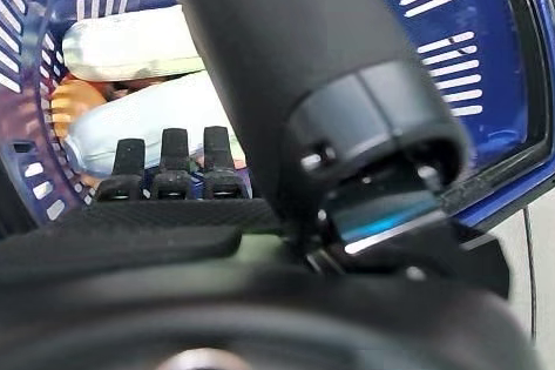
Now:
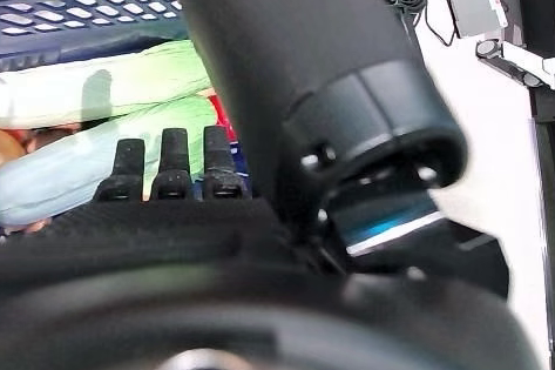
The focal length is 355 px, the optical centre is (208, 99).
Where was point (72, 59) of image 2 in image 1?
[153, 6]
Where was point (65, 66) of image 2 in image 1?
[144, 14]
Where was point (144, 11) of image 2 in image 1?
out of view
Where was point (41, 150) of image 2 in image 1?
[129, 96]
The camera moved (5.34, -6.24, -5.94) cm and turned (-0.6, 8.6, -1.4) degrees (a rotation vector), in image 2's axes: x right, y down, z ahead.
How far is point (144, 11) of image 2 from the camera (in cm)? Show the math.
In image 1: out of view, so can't triangulate
Estimated depth ≈ 37.8 cm
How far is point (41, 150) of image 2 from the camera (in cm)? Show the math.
In image 1: (129, 96)
Lens distortion: small
Corrected for the turn = (129, 96) rotated by (0.6, -8.6, 1.4) degrees = (71, 89)
Parallax in y = 89 - 150 = -61 px
Pixels from centre = 89 - 99 = -10 px
Depth = (focal length · move down - pixels from centre · move ahead) / parallax = (355 · (-6.24) - (-10) · (-5.94)) / (-61) = (-2215.2 - 59.4) / (-61) = -2274.6 / (-61) = 37.3 cm
